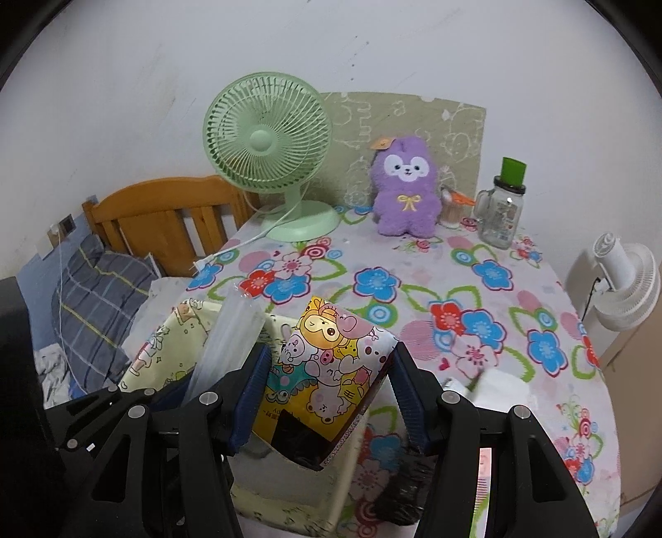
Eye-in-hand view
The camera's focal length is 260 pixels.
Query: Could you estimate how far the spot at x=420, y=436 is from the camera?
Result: Approximately 68 millimetres.
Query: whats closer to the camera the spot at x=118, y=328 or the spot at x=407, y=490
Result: The spot at x=407, y=490.
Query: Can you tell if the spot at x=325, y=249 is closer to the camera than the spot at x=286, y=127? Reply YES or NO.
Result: NO.
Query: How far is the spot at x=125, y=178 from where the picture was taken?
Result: Approximately 658 millimetres.
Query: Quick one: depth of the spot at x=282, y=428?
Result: Approximately 103 millimetres.
